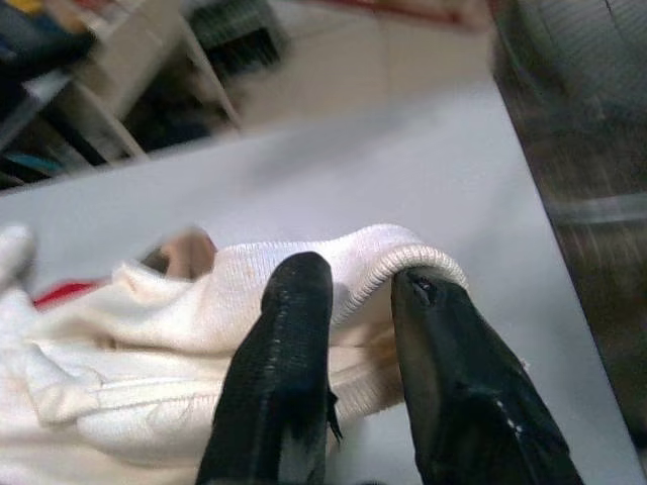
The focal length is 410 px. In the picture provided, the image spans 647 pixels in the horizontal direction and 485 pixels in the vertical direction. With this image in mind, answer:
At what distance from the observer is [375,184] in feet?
1.040

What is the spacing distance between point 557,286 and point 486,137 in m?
0.136

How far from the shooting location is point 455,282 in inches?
3.29

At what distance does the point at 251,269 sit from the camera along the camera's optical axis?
0.122 m

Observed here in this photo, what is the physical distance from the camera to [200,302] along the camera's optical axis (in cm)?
14.2

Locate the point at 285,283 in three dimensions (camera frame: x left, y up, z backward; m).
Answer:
(0.008, -0.008, -0.080)

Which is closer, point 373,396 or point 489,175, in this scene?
point 373,396

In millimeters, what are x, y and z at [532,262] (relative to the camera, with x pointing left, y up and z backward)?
(-118, -11, -234)

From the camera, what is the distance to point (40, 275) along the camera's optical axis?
0.389m

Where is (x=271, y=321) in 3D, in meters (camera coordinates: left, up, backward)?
(0.009, -0.013, -0.068)

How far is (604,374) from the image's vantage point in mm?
188

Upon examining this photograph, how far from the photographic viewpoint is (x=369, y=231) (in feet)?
0.377

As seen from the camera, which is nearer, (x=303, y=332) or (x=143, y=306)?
(x=303, y=332)

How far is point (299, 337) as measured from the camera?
0.065 meters

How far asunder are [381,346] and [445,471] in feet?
0.141

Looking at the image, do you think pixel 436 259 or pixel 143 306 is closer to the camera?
pixel 436 259

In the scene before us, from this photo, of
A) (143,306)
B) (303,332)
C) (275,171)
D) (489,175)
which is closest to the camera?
(303,332)

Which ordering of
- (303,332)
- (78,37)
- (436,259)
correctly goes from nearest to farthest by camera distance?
(303,332)
(436,259)
(78,37)

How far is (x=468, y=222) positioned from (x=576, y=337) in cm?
9.4

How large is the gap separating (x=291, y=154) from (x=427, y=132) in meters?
0.122

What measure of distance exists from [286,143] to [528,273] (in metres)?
0.245

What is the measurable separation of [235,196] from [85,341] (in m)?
0.193

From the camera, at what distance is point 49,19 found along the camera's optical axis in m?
0.862
